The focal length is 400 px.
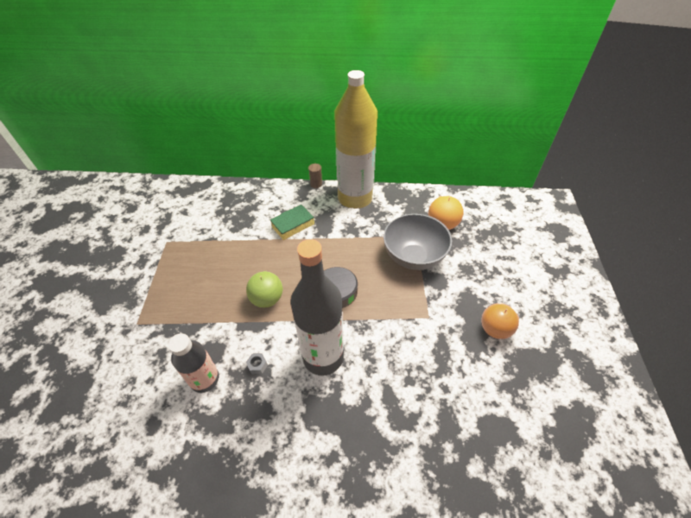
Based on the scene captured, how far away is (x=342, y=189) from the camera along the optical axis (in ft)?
3.106

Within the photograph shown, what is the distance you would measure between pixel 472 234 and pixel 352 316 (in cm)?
35.2

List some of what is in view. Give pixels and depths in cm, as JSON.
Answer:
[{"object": "bottle", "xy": [355, 144], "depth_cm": 83.6}, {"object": "nut", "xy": [254, 358], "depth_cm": 71.9}, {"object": "sponge", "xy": [292, 222], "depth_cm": 91.3}, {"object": "cylinder", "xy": [315, 175], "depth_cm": 99.6}]

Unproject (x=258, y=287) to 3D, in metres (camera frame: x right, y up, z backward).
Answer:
(-0.164, -0.055, -0.754)

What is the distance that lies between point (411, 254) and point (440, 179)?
1.643 ft

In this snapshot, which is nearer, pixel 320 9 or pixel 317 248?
pixel 317 248

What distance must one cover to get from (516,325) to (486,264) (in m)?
0.183

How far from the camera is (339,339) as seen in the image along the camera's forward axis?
2.112ft

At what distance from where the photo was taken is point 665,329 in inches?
57.32

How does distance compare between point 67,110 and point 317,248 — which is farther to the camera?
point 67,110

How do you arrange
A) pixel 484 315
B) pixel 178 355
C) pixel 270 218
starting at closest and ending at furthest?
pixel 178 355 < pixel 484 315 < pixel 270 218

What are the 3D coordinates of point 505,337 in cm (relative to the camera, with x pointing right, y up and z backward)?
(29.0, -14.3, -72.2)

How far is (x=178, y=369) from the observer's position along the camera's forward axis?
620 mm

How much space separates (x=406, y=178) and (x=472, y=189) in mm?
312

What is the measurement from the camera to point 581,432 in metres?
0.640

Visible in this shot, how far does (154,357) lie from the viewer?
0.734 metres

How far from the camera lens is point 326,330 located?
58.7cm

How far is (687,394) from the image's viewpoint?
4.274 ft
